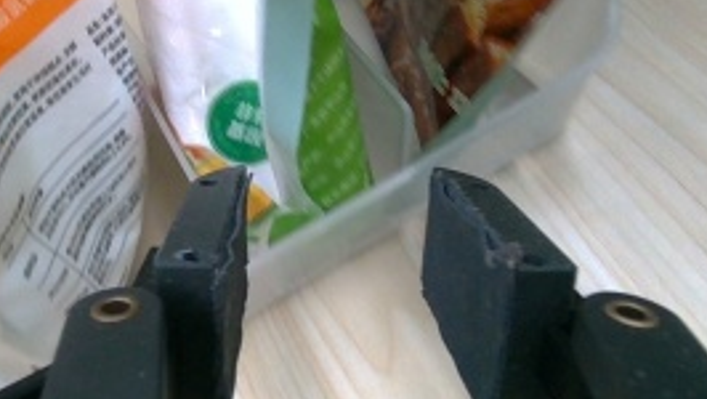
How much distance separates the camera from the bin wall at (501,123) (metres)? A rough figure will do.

The camera is 0.18 m from the bin wall at (501,123).

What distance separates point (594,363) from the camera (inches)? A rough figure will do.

It's 3 in away.

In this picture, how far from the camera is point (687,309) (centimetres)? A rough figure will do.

It's 20 cm away.

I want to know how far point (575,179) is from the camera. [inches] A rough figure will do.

Depth: 9 in.

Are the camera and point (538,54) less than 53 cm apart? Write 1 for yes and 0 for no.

1

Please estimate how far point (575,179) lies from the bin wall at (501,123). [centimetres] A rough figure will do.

~6 cm

